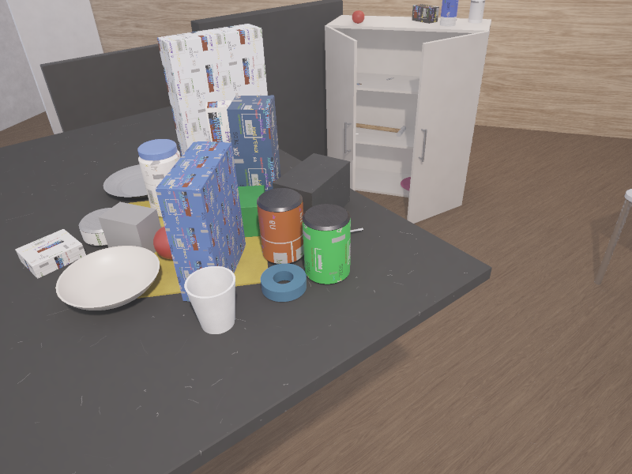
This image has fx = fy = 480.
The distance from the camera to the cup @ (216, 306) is sixty-five centimetres.
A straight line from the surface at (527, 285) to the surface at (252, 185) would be one hundred sixty-eight centimetres long.
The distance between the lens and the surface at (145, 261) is eighty centimetres.
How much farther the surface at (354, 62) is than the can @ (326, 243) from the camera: one hundred forty-nine centimetres.
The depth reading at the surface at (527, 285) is two hundred seventeen centimetres.
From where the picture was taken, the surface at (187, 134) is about one hundred four centimetres away.
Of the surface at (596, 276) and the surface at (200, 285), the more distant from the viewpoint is the surface at (596, 276).
